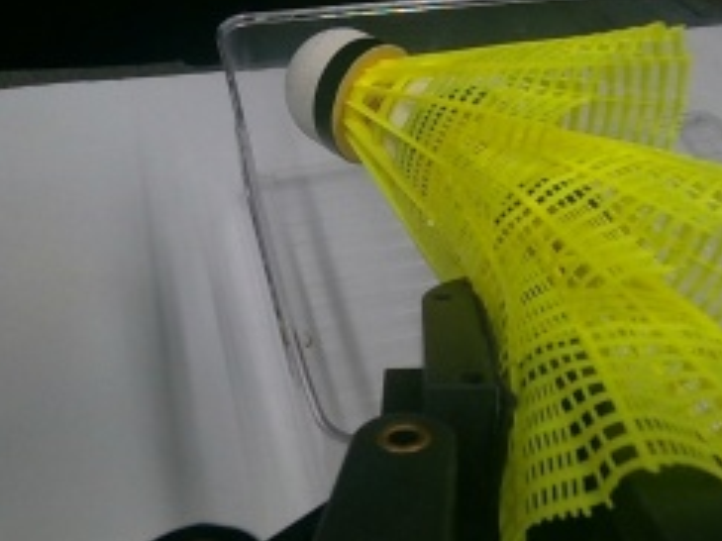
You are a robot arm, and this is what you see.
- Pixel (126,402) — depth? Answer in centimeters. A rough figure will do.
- 22 centimeters
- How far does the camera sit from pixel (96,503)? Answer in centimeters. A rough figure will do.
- 20 centimeters
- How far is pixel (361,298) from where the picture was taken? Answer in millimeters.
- 252 millimeters
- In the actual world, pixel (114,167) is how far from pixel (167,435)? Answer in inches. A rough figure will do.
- 5 inches
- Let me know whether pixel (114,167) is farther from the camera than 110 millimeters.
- yes
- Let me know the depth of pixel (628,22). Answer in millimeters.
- 273 millimeters
